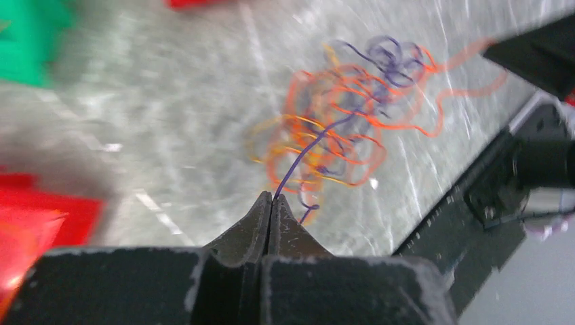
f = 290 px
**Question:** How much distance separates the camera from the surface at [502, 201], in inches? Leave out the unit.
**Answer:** 14.0

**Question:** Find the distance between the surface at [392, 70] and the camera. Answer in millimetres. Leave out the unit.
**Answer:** 317

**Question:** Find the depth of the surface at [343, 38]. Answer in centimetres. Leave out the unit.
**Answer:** 29.8

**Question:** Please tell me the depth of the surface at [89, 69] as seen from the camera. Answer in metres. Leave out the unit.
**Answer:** 0.226

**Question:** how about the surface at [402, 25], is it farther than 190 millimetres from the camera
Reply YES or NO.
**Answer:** YES

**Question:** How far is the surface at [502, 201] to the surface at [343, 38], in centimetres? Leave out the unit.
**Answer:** 27.6

